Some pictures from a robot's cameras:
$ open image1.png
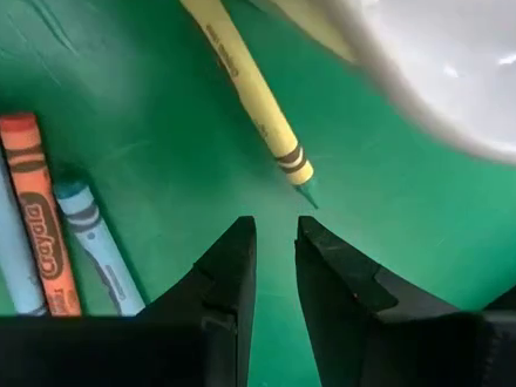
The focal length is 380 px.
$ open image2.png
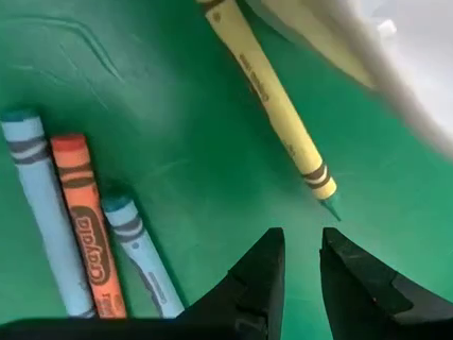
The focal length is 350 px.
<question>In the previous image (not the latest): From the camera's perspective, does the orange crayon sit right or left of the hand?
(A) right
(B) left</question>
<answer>B</answer>
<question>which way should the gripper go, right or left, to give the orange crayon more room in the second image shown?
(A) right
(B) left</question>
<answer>A</answer>
